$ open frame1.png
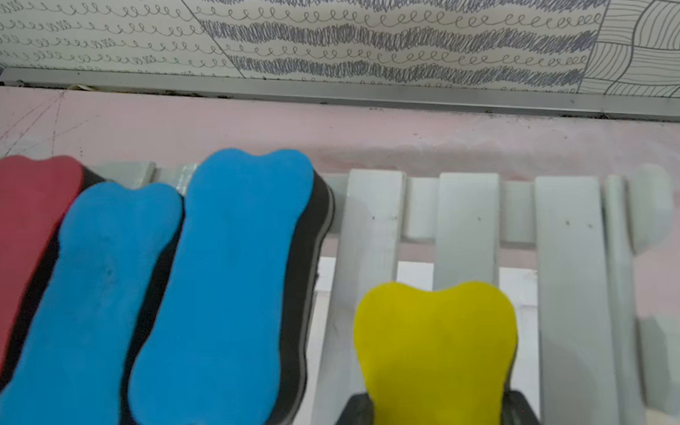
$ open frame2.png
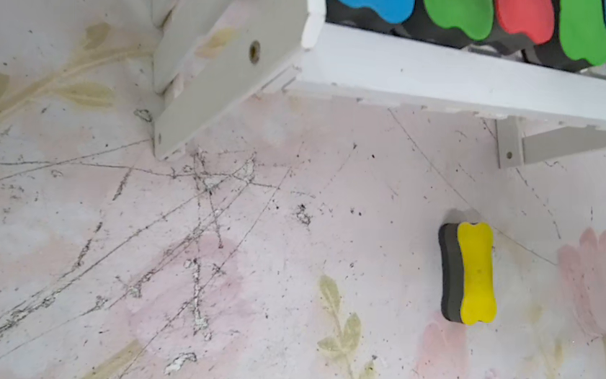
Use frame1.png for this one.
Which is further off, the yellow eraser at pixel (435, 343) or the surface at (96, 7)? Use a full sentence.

Looking at the yellow eraser at pixel (435, 343) and the surface at (96, 7), the one further back is the surface at (96, 7).

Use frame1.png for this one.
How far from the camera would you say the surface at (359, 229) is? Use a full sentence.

Looking through the camera, the surface at (359, 229) is about 138 millimeters away.

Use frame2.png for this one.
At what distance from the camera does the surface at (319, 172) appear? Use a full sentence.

The estimated depth of the surface at (319, 172) from the camera is 324 millimeters.

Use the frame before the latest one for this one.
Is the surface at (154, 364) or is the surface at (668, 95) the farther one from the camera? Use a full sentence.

Of the surface at (154, 364) and the surface at (668, 95), the more remote from the camera is the surface at (668, 95).

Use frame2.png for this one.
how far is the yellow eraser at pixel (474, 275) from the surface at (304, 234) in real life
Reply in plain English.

Straight-line distance, the surface at (304, 234) to the yellow eraser at pixel (474, 275): 136 millimeters.

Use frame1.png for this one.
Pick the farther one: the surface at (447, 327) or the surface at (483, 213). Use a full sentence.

Between the surface at (447, 327) and the surface at (483, 213), the one lying at greater depth is the surface at (483, 213).

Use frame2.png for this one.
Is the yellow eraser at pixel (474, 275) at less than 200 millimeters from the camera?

No.

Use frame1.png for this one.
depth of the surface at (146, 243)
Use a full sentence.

In camera coordinates, the surface at (146, 243) has a depth of 135 millimeters.

